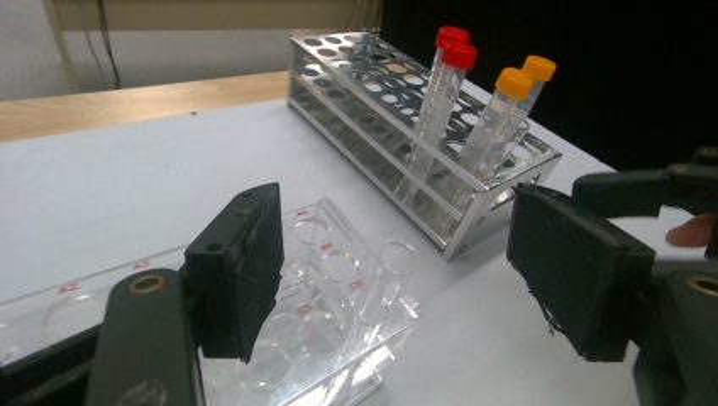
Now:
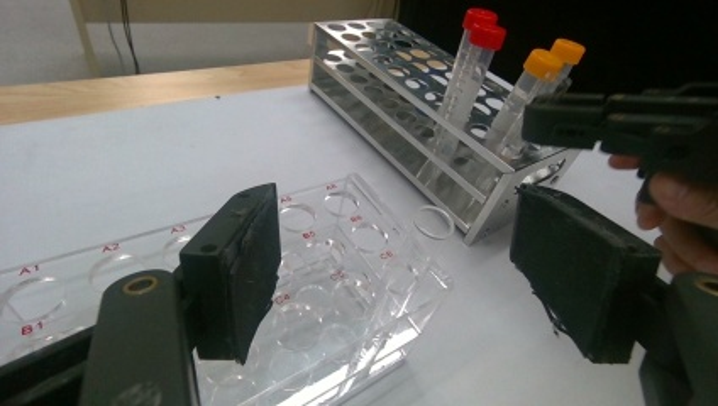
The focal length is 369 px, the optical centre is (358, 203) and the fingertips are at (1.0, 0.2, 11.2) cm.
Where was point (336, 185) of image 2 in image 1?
[307, 211]
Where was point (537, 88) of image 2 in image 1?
[510, 106]
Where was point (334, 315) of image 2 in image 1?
[305, 345]
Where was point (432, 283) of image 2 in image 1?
[403, 311]
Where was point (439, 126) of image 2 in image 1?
[414, 142]
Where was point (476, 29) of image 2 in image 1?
[448, 49]
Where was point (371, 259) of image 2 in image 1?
[342, 289]
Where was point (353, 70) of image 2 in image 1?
[330, 84]
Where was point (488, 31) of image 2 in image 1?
[460, 51]
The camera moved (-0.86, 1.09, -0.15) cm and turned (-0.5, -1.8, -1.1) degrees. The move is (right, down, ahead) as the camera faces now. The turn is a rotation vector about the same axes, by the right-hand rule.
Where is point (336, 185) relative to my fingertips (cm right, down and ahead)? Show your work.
In image 1: (307, 211)
Lens distortion: small
With the camera's turn undone = (307, 211) rotated by (0.5, 1.8, 1.1) degrees = (319, 207)
Disparity in y = 207 - 185 = 22 px
Pixels from centre = 207 - 203 = 4 px
Depth = (focal length * move down - pixels from centre * move ahead) / disparity = (369 * 1.09 - 4 * (-0.15)) / 22 = (402.21 - (-0.6)) / 22 = 402.81 / 22 = 18.3 cm
Right of the camera = (x - centre x) * depth / focal length = (336 - 358) * 18.3 / 369 = -1.1 cm
Down from the camera = (y - centre y) * depth / focal length = (185 - 203) * 18.3 / 369 = -0.9 cm
Offset = (right, down, depth) - fingertips = (-1.1, -0.9, 18.3) - (1.0, 0.2, 11.2) = (-2.1, -1.1, 7.1) cm
Between the fingers? no
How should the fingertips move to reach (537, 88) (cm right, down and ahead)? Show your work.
In image 1: (510, 106)
Lens distortion: small
With the camera's turn undone = (510, 106) rotated by (0.5, 1.8, 1.1) degrees = (526, 104)
Disparity in y = 104 - 88 = 16 px
Pixels from centre = 104 - 203 = -99 px
Depth = (focal length * move down - pixels from centre * move ahead) / disparity = (369 * 1.09 - (-99) * (-0.15)) / 16 = (402.21 - 14.85) / 16 = 387.36 / 16 = 24.2 cm
Right of the camera = (x - centre x) * depth / focal length = (537 - 358) * 24.2 / 369 = 11.7 cm
Down from the camera = (y - centre y) * depth / focal length = (88 - 203) * 24.2 / 369 = -7.5 cm
Offset = (right, down, depth) - fingertips = (11.7, -7.5, 24.2) - (1.0, 0.2, 11.2) = (10.7, -7.7, 13.0) cm
Between the fingers? no
